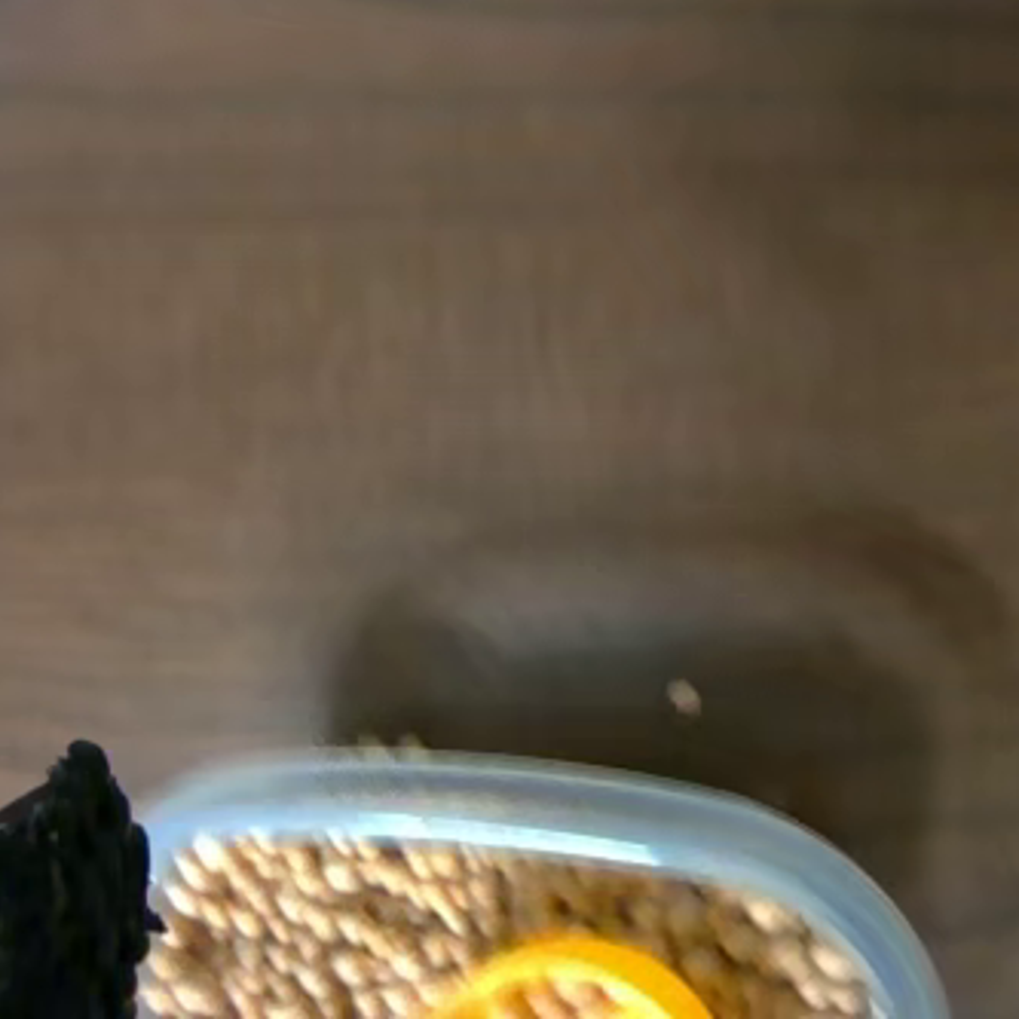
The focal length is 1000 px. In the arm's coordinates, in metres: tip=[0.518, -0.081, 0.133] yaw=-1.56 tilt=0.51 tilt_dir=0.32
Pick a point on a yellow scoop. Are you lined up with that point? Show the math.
Yellow scoop: at (579, 959)
Where the gripper would land: (697, 643)
Offset right in the picture ≈ -0.018 m
Offset up in the picture ≈ -0.052 m
Picture right, in the arm's axes = (cos(yaw), sin(yaw)) = (cos(-1.56), sin(-1.56)) = (0.011, -1.000)
Picture up, in the arm's axes = (-sin(yaw), cos(yaw)) = (1.000, 0.011)
Move = offset right * picture right + offset up * picture up = -0.018 * (0.011, -1.000) + (-0.052) * (1.000, 0.011) = (-0.052, 0.017) m
Target = tip + move = (0.518, -0.081) + (-0.052, 0.017) = (0.466, -0.064) m
Length of the move = sqrt((-0.052)^2 + 0.017^2) = 0.055 m
Lined up (within 0.02 m)? 0.055 >= 0.02, so no
